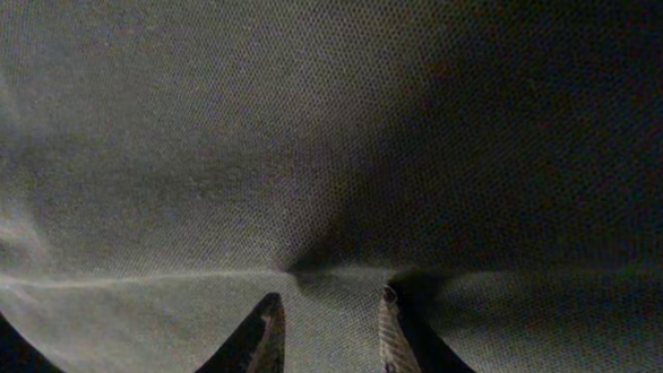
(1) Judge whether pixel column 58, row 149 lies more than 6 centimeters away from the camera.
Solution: yes
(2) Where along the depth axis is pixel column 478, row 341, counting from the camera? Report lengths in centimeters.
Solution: 9.0 centimeters
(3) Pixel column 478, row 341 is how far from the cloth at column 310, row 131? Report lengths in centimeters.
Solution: 6.6 centimeters
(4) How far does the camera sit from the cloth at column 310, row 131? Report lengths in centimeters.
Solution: 8.5 centimeters
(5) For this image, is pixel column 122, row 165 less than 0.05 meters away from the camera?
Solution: no
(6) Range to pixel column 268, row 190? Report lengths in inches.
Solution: 3.8 inches
